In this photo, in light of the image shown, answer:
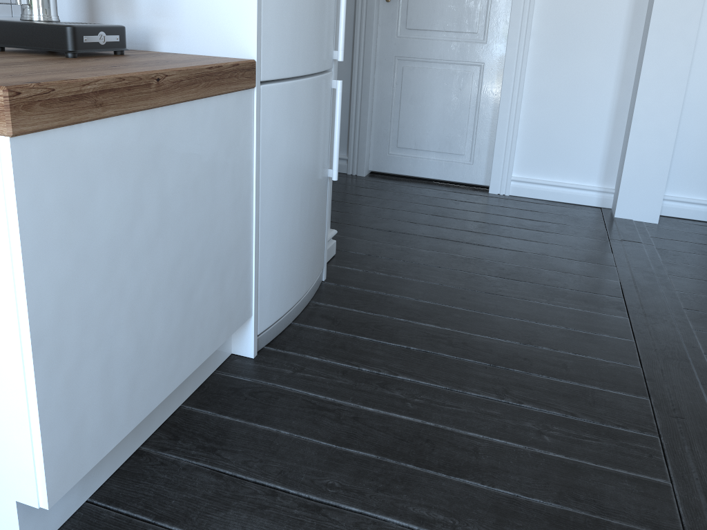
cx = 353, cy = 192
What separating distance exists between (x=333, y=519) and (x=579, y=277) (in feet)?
5.46

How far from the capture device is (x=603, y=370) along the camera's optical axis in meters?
1.86

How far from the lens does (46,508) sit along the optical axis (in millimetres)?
1063

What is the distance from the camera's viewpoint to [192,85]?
4.29ft

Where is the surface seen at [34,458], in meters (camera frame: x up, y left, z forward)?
(-0.46, 0.54, 1.04)

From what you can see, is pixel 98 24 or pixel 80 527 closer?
pixel 80 527

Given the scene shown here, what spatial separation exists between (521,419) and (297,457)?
1.99 ft

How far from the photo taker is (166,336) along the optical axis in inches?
53.2

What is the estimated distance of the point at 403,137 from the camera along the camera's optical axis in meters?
3.90

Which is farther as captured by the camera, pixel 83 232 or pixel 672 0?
pixel 672 0

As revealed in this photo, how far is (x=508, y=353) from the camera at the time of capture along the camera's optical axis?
6.32 feet

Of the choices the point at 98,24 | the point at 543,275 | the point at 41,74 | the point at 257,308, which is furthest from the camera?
the point at 543,275

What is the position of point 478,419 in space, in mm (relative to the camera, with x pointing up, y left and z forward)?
(-597, -327, 1595)

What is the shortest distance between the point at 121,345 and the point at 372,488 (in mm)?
626

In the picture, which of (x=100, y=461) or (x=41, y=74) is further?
(x=100, y=461)

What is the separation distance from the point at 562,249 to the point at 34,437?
7.82 feet

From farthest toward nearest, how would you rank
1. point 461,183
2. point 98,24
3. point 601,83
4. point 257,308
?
point 461,183, point 601,83, point 257,308, point 98,24

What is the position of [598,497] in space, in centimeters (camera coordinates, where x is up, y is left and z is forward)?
(-68, -55, 136)

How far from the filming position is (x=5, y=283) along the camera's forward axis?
3.12ft

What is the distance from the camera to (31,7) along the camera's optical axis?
139 cm

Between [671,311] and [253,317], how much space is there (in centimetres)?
157

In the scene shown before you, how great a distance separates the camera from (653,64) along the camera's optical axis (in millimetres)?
3133

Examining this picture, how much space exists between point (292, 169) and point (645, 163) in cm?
225
